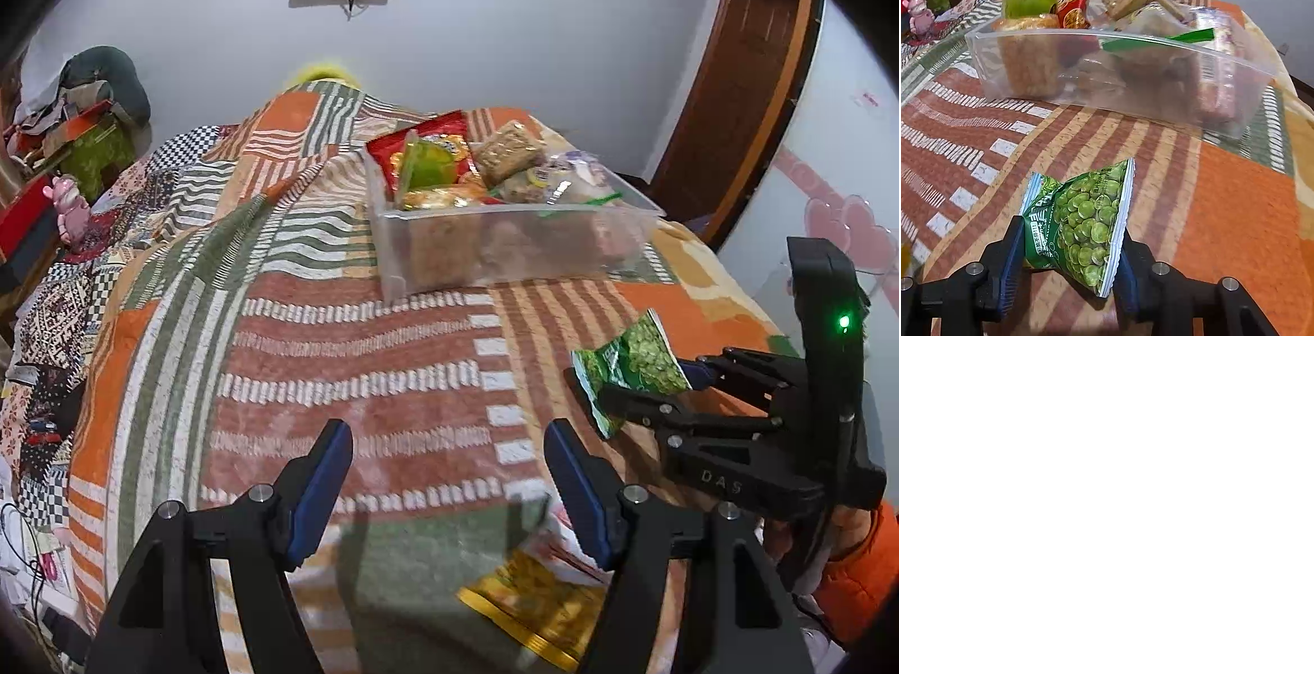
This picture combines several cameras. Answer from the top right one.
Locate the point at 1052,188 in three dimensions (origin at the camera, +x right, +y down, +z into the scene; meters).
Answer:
(-0.029, 0.011, 0.125)

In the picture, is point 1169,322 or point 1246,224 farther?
point 1246,224

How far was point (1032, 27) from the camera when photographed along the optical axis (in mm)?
158

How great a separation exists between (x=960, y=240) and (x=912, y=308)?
78mm

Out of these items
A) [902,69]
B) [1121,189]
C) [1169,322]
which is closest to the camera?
[1169,322]

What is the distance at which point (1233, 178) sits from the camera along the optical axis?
0.531 ft

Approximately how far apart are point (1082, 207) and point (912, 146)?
0.206 meters

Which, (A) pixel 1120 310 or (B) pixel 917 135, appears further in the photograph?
(B) pixel 917 135

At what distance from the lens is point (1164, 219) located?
0.445 ft

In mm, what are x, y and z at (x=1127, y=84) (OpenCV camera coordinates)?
(16, -61, 171)

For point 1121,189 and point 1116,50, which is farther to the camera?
point 1116,50

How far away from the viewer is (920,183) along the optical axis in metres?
0.151

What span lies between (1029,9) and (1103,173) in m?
0.167

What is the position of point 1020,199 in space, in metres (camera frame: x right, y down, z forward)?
(-0.053, 0.019, 0.138)

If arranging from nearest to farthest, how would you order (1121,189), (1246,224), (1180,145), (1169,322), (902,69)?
(1169,322)
(1121,189)
(1246,224)
(1180,145)
(902,69)

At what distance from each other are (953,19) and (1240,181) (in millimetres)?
1123

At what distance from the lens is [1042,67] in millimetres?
173

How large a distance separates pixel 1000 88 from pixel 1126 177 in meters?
0.166

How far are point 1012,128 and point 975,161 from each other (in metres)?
0.040

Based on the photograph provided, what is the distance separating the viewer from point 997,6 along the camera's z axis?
484 mm

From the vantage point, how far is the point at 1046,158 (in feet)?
0.518

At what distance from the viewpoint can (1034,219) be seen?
0.111m

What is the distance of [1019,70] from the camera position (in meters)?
0.179
